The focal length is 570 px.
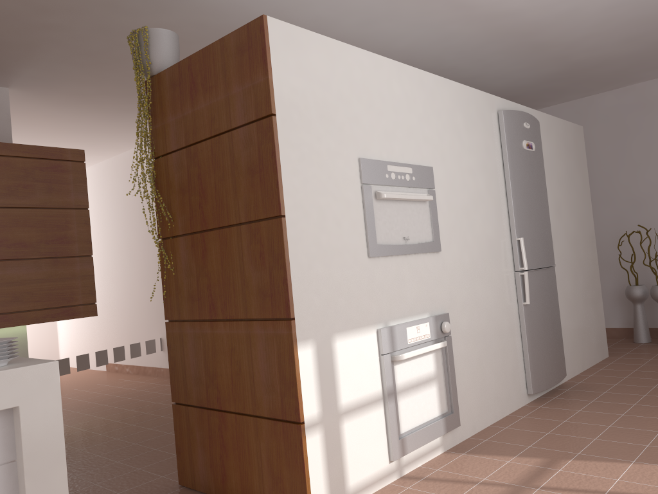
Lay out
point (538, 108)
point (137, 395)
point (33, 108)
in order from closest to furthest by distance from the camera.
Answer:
1. point (33, 108)
2. point (137, 395)
3. point (538, 108)

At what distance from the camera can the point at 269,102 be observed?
2.23 m

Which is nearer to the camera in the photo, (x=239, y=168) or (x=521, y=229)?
(x=239, y=168)

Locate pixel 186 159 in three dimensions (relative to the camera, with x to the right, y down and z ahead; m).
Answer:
(-0.66, -0.40, 2.63)

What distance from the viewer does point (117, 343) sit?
6683 mm

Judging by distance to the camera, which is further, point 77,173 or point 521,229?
point 77,173

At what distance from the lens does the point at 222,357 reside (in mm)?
2497

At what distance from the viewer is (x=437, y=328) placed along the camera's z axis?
291 cm

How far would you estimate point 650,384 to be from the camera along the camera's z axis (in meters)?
3.83

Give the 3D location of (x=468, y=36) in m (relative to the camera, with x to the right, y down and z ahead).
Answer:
(0.97, -1.47, 3.99)

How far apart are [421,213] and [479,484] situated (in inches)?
50.8

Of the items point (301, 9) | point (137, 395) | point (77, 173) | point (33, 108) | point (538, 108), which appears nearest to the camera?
point (301, 9)

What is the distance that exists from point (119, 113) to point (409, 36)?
262cm

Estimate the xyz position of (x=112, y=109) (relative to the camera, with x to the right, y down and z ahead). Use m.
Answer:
(-1.84, -1.17, 4.85)

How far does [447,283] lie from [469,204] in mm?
550

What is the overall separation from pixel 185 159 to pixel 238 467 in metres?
1.39

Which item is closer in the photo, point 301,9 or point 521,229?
point 301,9

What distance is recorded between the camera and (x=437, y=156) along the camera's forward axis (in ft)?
10.2

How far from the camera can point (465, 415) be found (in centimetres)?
307

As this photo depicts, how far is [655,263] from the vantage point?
5.55m

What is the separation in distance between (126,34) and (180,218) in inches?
57.8

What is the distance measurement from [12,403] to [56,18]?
8.06 ft

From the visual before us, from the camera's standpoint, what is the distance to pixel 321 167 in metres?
2.41
